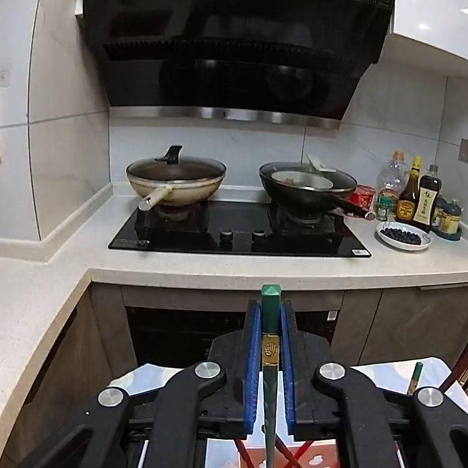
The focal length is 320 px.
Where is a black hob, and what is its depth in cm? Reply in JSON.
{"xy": [167, 223], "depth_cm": 95.8}
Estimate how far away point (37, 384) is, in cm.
40.3
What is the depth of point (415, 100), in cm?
123.6
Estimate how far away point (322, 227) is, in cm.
104.2
